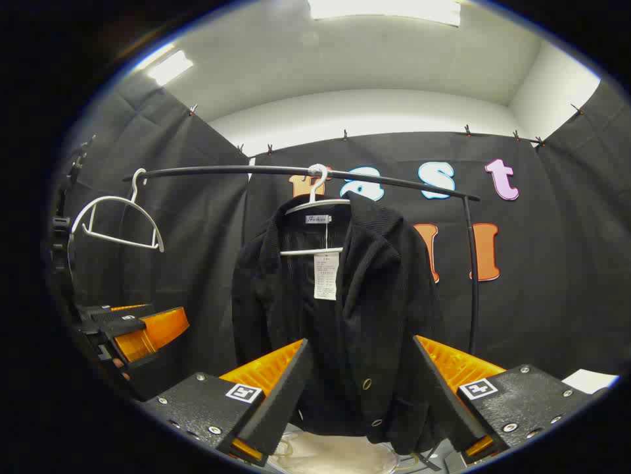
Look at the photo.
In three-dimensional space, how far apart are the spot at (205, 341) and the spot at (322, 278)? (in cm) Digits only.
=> 101.4
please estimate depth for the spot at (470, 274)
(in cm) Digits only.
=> 74.3
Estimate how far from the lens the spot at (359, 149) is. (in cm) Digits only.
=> 123.0
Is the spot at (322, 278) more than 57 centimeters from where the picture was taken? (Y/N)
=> N
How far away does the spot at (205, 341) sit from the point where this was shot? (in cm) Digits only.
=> 91.6
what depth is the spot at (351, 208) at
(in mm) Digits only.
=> 335
